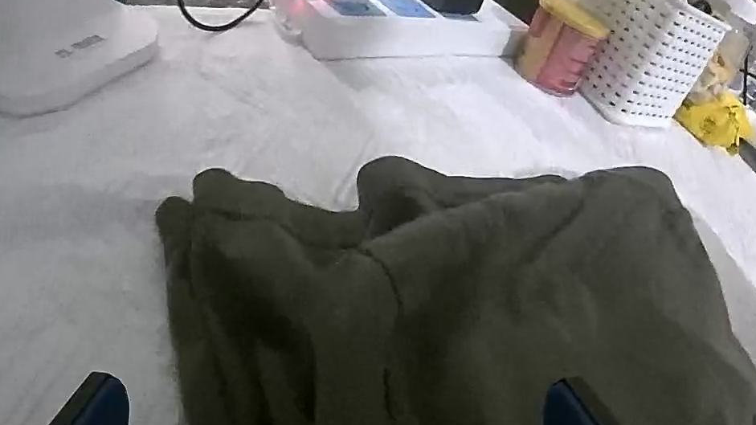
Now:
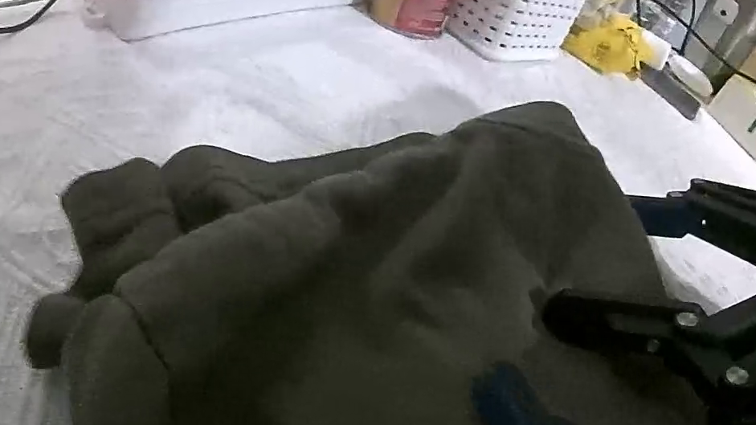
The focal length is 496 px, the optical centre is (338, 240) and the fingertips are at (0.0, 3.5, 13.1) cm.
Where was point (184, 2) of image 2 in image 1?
[369, 35]
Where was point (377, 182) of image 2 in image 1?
[532, 204]
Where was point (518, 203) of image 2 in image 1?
[627, 239]
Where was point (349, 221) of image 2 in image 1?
[511, 229]
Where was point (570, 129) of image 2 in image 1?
[669, 192]
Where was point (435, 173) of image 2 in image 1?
[570, 206]
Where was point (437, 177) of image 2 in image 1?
[571, 209]
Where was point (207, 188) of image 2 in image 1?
[400, 191]
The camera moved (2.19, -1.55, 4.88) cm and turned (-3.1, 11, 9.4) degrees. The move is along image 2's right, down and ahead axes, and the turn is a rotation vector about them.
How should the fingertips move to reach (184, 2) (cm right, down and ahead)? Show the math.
Same point in image 1: (369, 35)
Lens distortion: too large to triangulate
Estimated depth ≈ 21.6 cm
Right of the camera ≈ -7.6 cm
Down from the camera ≈ -11.7 cm
Offset = (right, down, depth) − fingertips = (-7.6, -11.7, 21.6) − (0.0, 3.5, 13.1) = (-7.6, -15.2, 8.5) cm
Would closing now pinch that exact spot? no
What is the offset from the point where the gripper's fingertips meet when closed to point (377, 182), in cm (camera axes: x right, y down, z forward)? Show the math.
Same point in image 1: (532, 204)
Lens distortion: too large to triangulate
Estimated depth ≈ 13.9 cm
Right of the camera = (x − centre x) × depth / focal length = (377 − 338) × 13.9 / 496 = 1.1 cm
Down from the camera = (y − centre y) × depth / focal length = (182 − 240) × 13.9 / 496 = -1.6 cm
Offset = (right, down, depth) − fingertips = (1.1, -1.6, 13.9) − (0.0, 3.5, 13.1) = (1.1, -5.1, 0.8) cm
Would closing now pinch that exact spot? no
